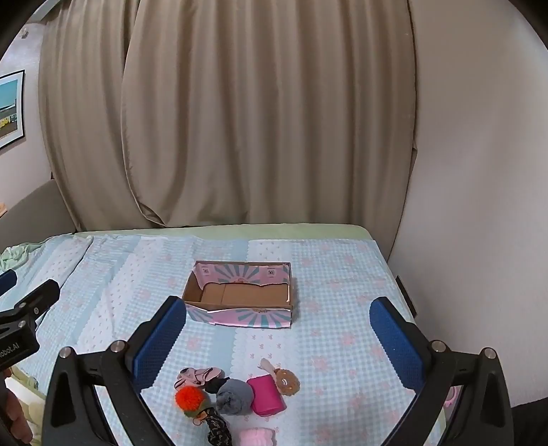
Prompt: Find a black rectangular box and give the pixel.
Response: I'd need a view that shows the black rectangular box, and this one doesn't.

